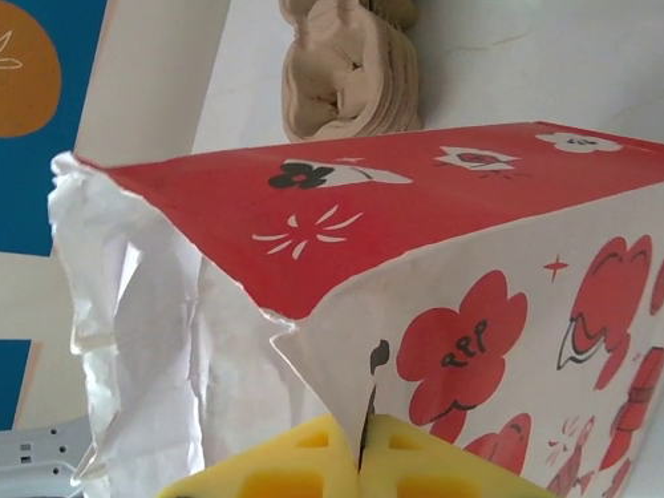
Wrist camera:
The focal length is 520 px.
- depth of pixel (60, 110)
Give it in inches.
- 27.6 in
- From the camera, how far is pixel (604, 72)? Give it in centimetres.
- 34.4 cm
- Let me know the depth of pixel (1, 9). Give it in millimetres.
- 634 mm
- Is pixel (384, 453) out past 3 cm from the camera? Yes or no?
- Yes
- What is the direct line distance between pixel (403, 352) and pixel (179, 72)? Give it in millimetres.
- 787 mm
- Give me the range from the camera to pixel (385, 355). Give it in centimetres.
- 9.8 cm
